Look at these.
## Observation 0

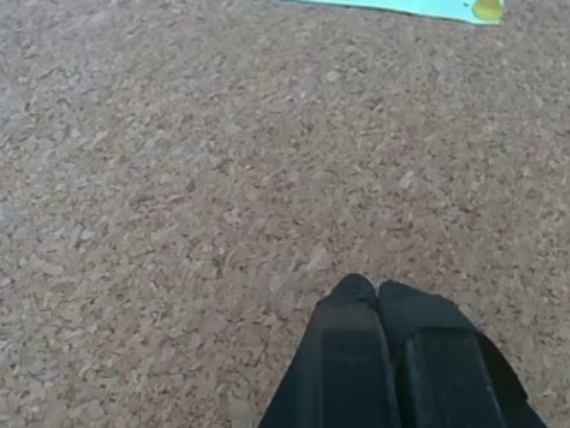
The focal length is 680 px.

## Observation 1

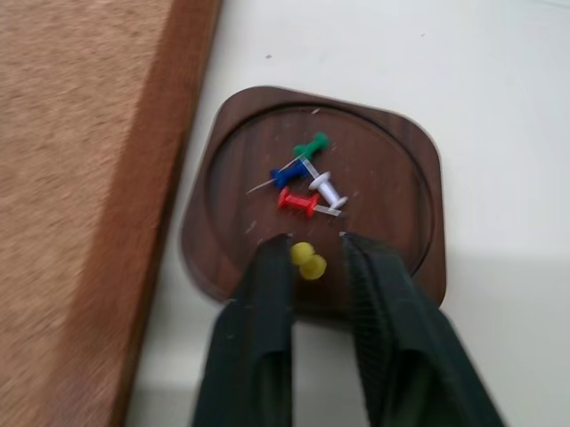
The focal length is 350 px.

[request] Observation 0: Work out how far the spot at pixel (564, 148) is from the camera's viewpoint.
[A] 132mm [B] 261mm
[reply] A
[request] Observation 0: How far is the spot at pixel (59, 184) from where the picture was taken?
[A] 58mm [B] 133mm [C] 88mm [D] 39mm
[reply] B
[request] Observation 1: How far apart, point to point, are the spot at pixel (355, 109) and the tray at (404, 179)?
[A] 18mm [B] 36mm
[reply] B
